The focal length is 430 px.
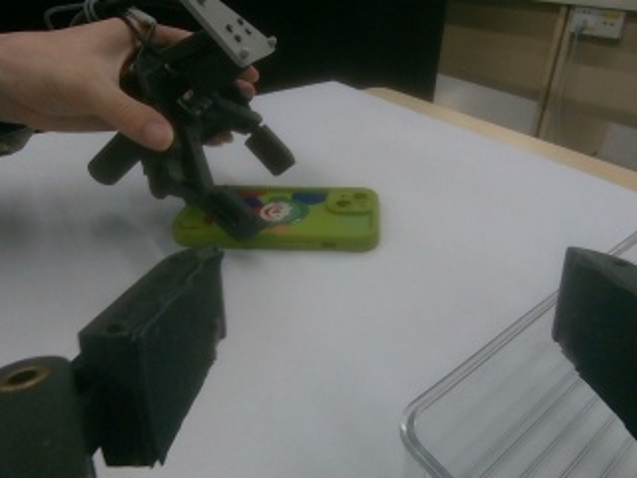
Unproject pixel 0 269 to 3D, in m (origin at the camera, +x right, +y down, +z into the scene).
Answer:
(-0.213, 0.021, 0.306)

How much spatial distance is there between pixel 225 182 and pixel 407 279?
0.676ft

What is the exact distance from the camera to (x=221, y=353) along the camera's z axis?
0.770 feet

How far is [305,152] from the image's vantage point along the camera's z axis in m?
0.46

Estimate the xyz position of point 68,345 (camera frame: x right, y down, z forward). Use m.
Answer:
(-0.136, 0.058, 0.245)

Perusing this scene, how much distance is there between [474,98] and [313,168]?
5.792 ft

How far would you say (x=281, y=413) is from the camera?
7.95 inches

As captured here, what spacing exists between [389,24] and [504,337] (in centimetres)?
140.4

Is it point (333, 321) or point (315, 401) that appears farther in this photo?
point (333, 321)

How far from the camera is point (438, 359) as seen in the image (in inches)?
8.81

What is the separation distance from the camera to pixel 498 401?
0.20 metres

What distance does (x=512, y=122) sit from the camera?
5.961 feet

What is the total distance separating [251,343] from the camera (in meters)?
0.24

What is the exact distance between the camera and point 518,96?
1747 millimetres

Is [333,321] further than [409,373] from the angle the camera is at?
Yes

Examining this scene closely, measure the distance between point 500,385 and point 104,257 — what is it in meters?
0.27

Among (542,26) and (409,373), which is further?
(542,26)
